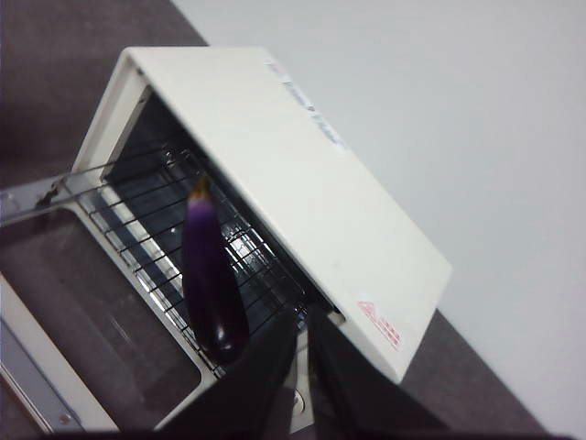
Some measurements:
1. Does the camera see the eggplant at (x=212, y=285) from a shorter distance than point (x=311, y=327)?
no
